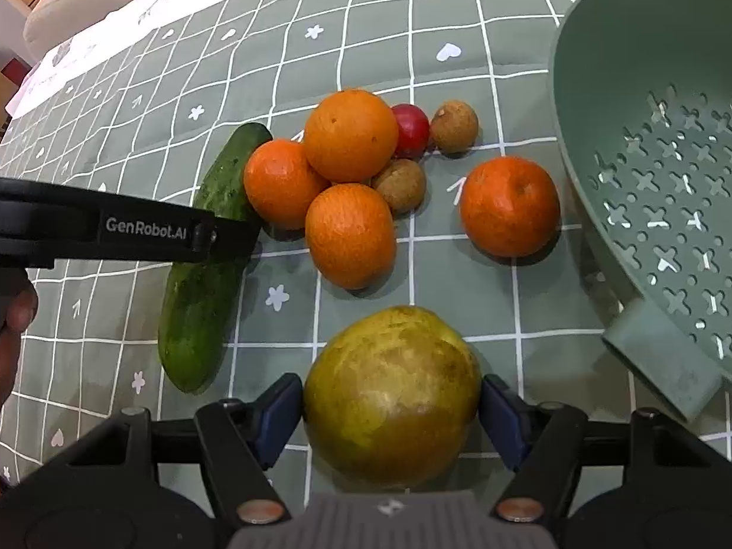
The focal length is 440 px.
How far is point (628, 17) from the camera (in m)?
0.14
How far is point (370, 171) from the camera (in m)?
0.19
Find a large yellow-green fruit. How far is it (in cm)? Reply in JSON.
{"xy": [391, 394], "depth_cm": 11.9}
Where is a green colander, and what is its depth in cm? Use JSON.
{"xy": [711, 210], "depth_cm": 17.2}
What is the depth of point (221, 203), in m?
0.21
